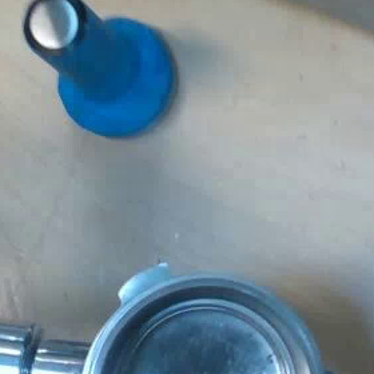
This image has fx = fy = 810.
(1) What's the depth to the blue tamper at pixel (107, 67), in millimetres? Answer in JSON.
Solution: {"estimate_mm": 314}
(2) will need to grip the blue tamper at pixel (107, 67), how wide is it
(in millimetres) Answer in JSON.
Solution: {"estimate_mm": 47}
